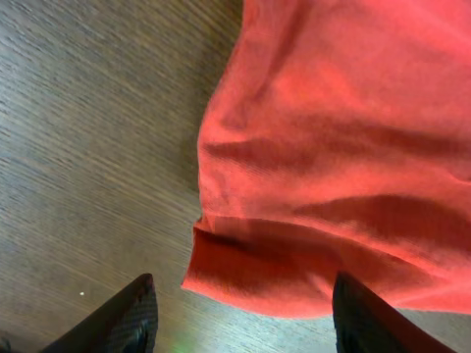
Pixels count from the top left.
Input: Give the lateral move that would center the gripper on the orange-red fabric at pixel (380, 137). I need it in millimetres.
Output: 56 mm right to line up with the orange-red fabric at pixel (380, 137).
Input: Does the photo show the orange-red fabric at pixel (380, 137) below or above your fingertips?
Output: The orange-red fabric at pixel (380, 137) appears above the fingertips in the photo.
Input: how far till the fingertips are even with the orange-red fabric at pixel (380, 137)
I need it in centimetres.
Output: I'd say 5.5 cm.
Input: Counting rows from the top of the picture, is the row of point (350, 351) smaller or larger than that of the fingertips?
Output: The row number is larger for point (350, 351).
